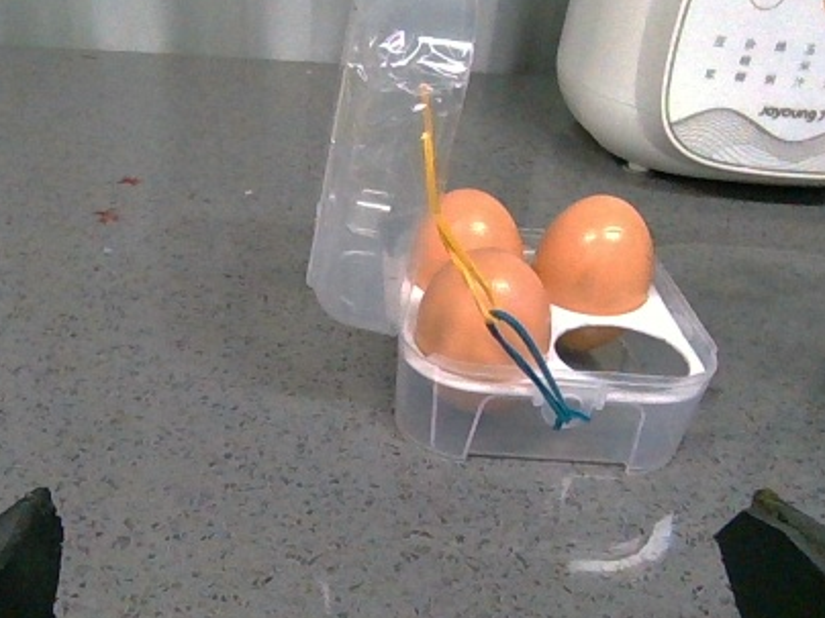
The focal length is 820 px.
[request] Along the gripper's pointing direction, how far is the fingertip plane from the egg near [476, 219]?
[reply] about 18.6 centimetres
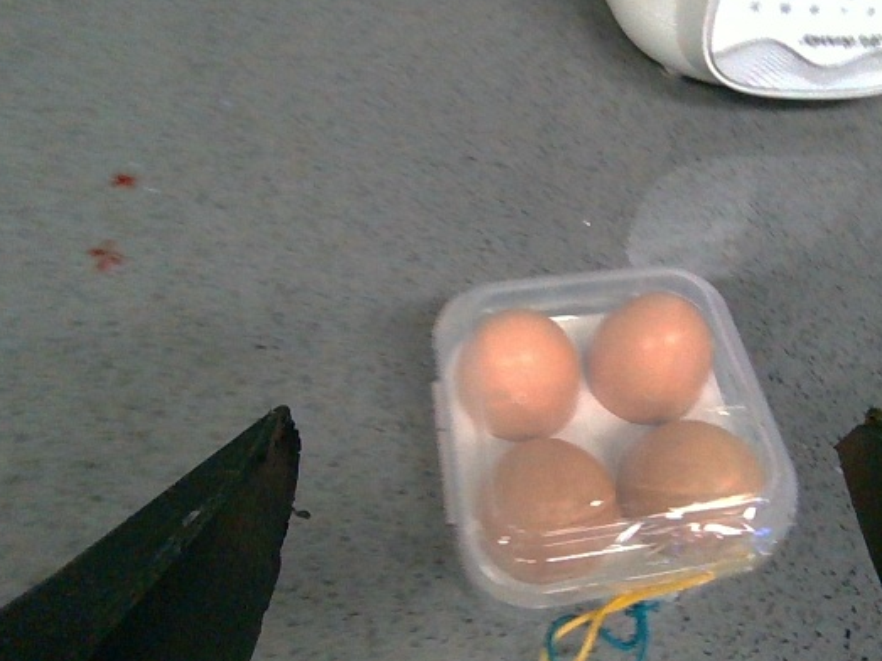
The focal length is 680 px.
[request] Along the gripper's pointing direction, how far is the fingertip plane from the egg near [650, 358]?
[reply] about 10.0 centimetres
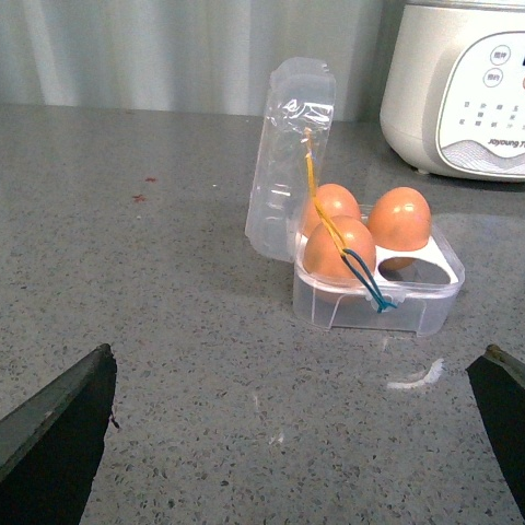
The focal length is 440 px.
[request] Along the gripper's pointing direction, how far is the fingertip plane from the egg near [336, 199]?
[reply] about 18.6 centimetres
